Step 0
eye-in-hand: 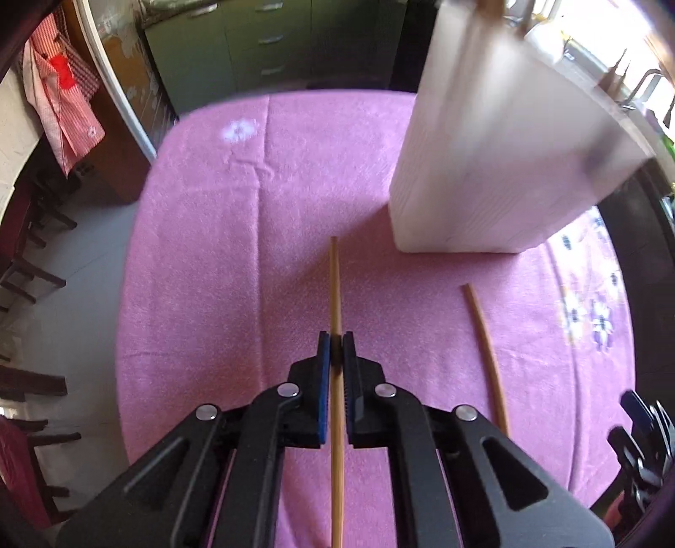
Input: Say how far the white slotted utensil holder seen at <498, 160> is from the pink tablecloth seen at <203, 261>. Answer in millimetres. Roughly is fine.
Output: Roughly 191 millimeters.
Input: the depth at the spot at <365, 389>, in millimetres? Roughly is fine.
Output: The camera is 83 millimeters from the spot at <365, 389>.
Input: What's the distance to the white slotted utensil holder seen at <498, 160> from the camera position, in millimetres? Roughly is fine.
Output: Maybe 84 millimeters.
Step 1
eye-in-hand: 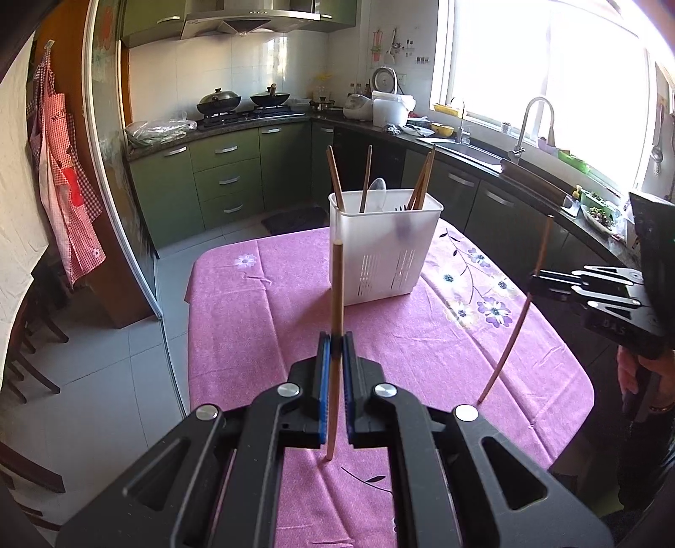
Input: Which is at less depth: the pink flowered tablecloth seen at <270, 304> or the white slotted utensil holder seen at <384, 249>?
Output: Pretty sure it's the white slotted utensil holder.
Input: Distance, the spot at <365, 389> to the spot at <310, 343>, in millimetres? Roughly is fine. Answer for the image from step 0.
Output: It comes to 80 millimeters.
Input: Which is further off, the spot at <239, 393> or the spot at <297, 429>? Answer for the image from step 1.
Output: The spot at <239, 393>, I'd say.
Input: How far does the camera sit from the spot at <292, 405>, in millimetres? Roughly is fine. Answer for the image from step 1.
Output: 75 millimeters.
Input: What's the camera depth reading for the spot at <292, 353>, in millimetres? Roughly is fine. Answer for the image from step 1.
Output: Roughly 321 millimeters.
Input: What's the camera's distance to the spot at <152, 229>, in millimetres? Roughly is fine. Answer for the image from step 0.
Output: It's about 181 millimeters away.
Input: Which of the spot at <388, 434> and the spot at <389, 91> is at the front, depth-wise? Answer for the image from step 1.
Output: I'd say the spot at <388, 434>.
